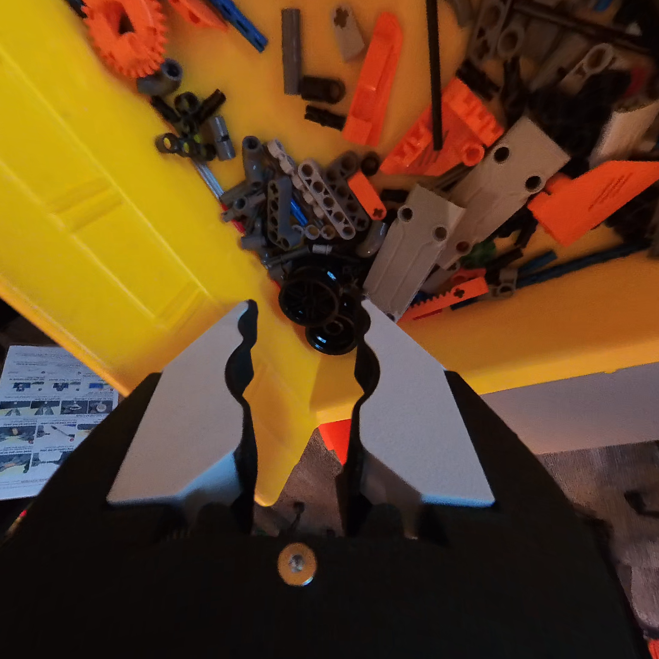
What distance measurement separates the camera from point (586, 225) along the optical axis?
13.7 cm

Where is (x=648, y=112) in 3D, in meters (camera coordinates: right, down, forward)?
(0.100, -0.069, 0.114)

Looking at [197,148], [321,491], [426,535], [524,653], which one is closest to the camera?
[524,653]

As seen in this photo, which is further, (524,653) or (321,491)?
(321,491)

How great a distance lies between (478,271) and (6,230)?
0.178 meters

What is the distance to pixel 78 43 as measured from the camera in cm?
11.5

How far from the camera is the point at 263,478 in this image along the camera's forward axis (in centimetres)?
14.8

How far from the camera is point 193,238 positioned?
0.467 feet

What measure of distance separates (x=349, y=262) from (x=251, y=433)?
110mm

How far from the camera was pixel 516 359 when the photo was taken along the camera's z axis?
0.479ft

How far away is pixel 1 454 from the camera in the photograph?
753mm

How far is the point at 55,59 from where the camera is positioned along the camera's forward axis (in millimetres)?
107

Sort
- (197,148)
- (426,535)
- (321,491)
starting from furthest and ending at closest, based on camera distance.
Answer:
(321,491) → (197,148) → (426,535)

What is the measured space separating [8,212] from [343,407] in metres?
0.150

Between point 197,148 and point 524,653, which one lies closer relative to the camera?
point 524,653

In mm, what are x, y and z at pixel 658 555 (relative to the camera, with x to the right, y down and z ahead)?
(1425, 990, 1555)

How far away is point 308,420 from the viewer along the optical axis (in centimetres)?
18.5

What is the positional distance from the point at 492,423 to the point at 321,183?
0.118 meters

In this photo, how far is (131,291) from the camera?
11.4cm

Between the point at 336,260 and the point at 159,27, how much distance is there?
110 millimetres

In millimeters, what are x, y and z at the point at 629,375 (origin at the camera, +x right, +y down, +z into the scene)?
(168, 26, 201)

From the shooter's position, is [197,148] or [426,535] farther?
[197,148]

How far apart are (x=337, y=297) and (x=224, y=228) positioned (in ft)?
0.213
